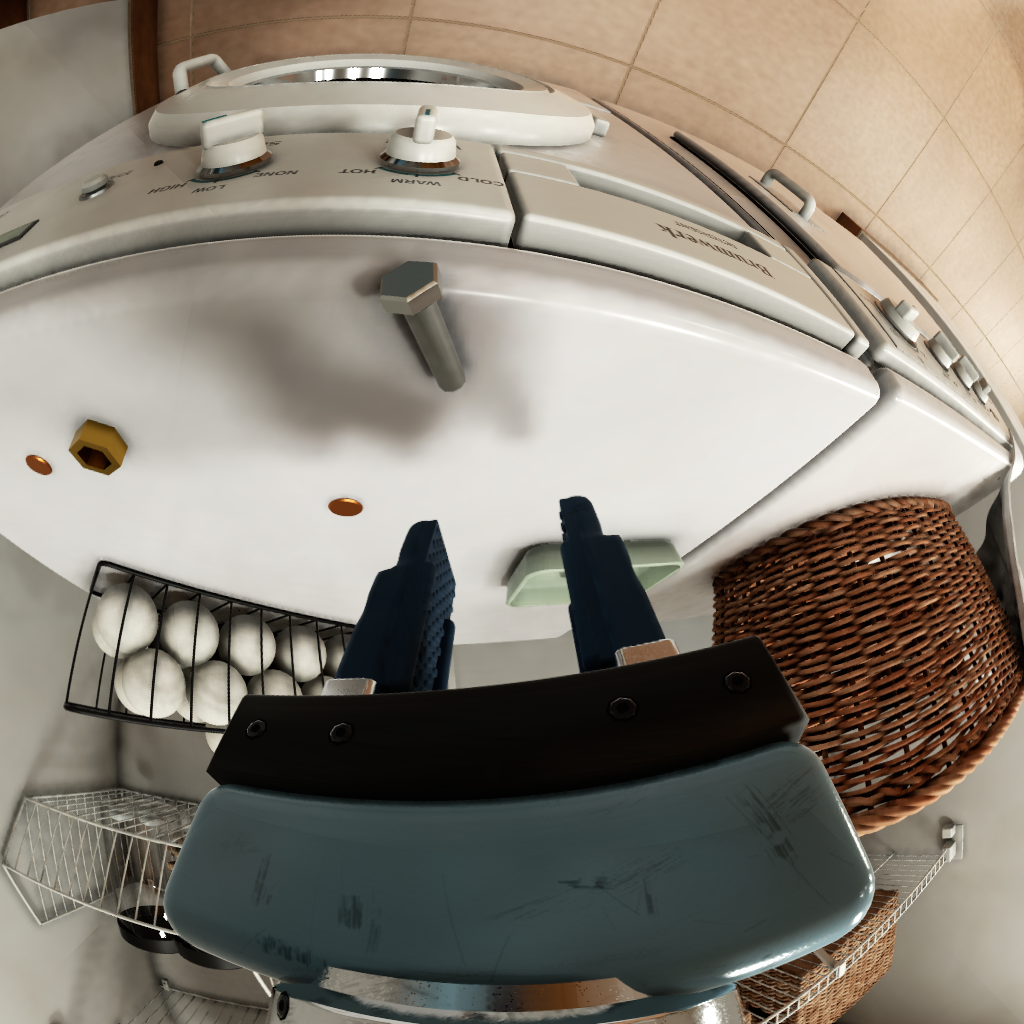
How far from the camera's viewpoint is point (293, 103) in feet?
0.511

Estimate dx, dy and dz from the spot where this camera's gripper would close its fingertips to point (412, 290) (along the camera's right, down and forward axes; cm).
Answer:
(-2.5, -7.3, -4.4)

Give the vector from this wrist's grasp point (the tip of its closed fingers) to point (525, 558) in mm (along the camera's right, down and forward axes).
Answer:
(13, 24, 176)

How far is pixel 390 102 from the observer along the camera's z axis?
17.3 cm

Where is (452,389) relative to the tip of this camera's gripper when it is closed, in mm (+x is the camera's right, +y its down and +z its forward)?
(-19, -56, 3)

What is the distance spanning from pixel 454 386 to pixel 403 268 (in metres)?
0.050

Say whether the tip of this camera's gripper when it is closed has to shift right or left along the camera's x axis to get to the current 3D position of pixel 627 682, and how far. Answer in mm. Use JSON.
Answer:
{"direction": "right", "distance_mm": 20}

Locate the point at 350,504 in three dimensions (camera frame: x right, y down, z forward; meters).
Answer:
(-0.092, -0.004, 0.238)

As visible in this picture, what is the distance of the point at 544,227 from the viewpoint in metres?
0.144

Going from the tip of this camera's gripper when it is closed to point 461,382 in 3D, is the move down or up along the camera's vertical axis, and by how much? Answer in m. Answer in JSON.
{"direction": "up", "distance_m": 0.059}

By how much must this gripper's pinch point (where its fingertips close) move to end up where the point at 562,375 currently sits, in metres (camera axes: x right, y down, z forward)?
(0.023, -0.066, 0.017)

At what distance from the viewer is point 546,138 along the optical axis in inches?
9.30

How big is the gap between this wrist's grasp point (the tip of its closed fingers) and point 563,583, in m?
0.266

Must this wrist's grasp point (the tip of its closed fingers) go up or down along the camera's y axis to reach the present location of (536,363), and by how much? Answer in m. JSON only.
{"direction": "up", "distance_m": 0.069}

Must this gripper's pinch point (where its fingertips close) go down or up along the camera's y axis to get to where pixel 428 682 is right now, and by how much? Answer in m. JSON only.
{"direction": "down", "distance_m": 0.032}

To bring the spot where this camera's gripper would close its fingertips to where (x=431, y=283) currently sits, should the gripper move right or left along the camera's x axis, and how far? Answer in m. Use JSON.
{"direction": "left", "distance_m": 0.020}

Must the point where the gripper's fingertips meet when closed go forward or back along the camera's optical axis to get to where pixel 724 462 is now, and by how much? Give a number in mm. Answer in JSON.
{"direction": "forward", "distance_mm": 94}

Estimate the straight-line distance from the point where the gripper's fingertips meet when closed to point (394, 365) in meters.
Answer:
0.078
